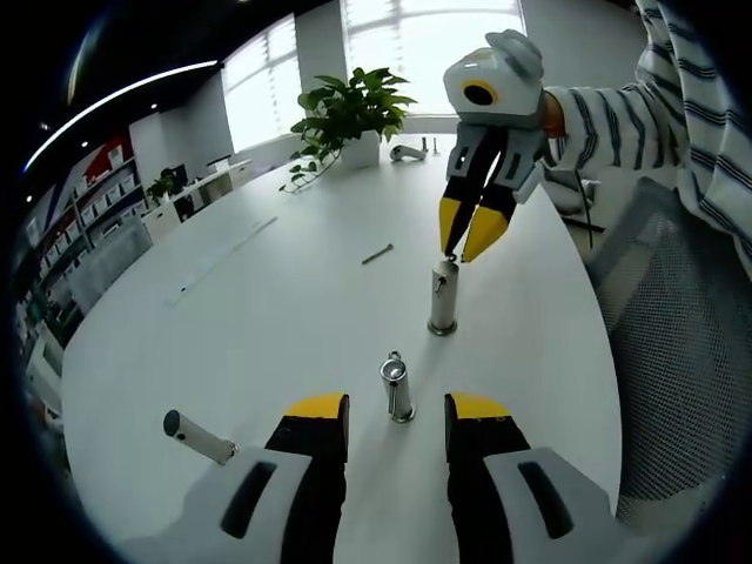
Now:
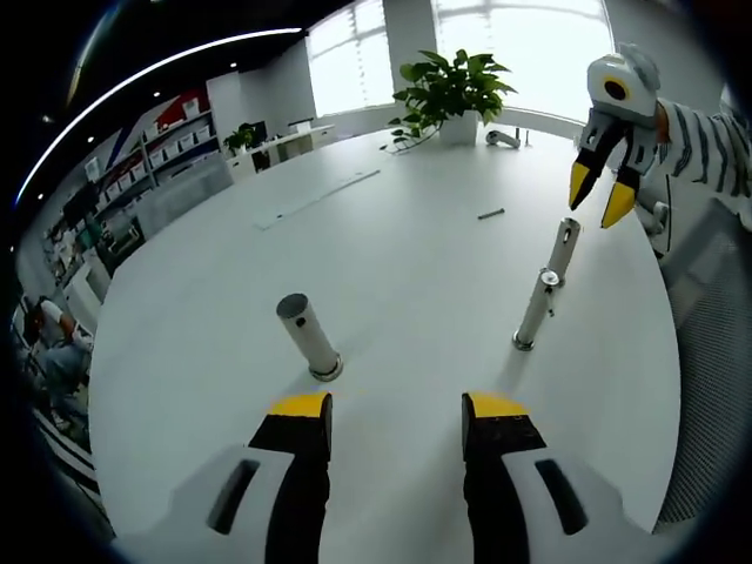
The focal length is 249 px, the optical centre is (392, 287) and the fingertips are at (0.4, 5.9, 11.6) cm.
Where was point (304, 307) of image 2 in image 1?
[179, 424]
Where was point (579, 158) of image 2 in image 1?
[448, 190]
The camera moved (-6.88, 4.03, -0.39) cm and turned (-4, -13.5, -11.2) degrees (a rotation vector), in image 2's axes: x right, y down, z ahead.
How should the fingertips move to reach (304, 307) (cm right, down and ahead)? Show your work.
In image 1: (179, 424)
Lens distortion: too large to triangulate
Estimated depth: about 12.6 cm
Right of the camera: about -4.7 cm
Down from the camera: about 1.1 cm
Offset = (right, down, depth) - fingertips = (-4.7, 1.1, 12.6) - (0.4, 5.9, 11.6) = (-5.1, -4.8, 1.0) cm
Between the fingers? no
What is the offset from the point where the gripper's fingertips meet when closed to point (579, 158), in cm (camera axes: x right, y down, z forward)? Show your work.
In image 1: (448, 190)
Lens distortion: too large to triangulate
Estimated depth: about 17.1 cm
Right of the camera: about 18.7 cm
Down from the camera: about -12.9 cm
Offset = (right, down, depth) - fingertips = (18.7, -12.9, 17.1) - (0.4, 5.9, 11.6) = (18.3, -18.8, 5.5) cm
Between the fingers? no
